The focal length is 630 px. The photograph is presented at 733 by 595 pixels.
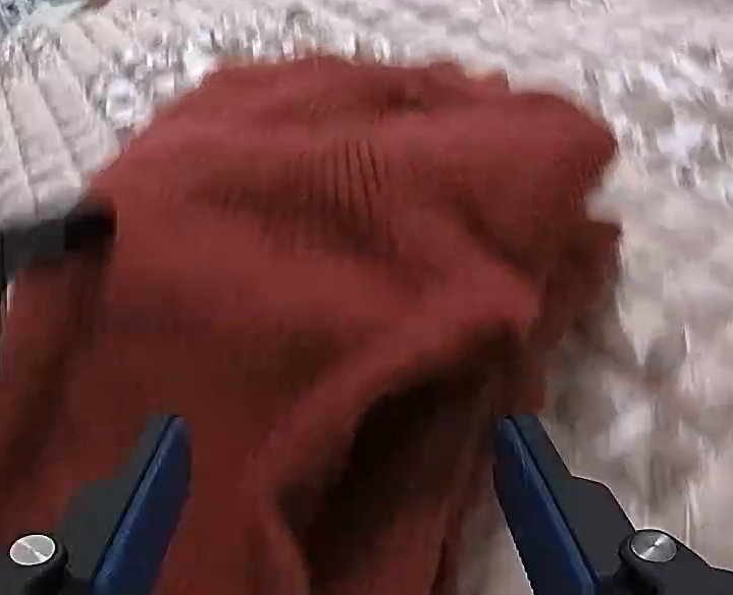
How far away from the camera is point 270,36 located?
0.405 metres

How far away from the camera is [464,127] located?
19.1cm

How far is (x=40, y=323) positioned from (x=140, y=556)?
112mm

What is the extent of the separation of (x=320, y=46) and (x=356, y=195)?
0.242m

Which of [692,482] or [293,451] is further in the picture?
[692,482]

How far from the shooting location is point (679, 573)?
7.0 cm

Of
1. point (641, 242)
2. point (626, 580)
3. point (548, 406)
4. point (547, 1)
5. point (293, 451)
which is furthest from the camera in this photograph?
point (547, 1)

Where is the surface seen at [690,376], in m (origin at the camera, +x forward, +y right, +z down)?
(0.184, 0.105, 0.027)

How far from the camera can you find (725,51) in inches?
12.30

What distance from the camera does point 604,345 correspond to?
7.78 inches

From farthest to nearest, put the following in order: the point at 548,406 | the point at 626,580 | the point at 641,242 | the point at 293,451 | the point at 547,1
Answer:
the point at 547,1 → the point at 641,242 → the point at 548,406 → the point at 293,451 → the point at 626,580

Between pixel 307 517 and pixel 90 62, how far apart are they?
0.441 metres

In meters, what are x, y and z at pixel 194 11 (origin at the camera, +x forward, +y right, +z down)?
(0.476, -0.144, -0.240)

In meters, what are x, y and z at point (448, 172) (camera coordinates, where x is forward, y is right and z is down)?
(0.177, 0.024, -0.036)

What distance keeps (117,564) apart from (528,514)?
0.063 meters

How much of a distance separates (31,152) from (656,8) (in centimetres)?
42.8

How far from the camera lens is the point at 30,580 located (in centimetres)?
6.6

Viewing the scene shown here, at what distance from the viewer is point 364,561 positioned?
135 millimetres

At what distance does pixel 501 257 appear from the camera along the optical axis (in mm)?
164

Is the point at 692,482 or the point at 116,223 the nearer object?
the point at 692,482

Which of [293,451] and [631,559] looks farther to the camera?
[293,451]

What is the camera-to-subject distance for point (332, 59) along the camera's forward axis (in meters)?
0.280

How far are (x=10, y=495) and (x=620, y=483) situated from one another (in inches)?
7.06
